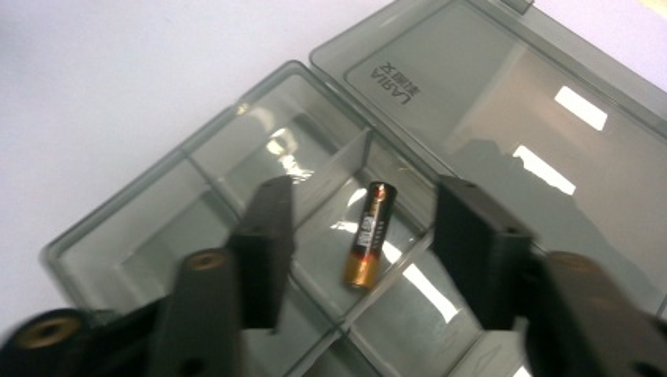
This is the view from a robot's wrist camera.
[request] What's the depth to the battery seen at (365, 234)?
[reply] 15 cm
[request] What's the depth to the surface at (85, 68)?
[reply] 20 cm
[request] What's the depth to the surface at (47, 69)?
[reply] 20 cm
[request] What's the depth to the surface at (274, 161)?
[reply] 18 cm
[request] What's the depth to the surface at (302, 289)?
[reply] 16 cm
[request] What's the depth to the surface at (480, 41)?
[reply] 21 cm
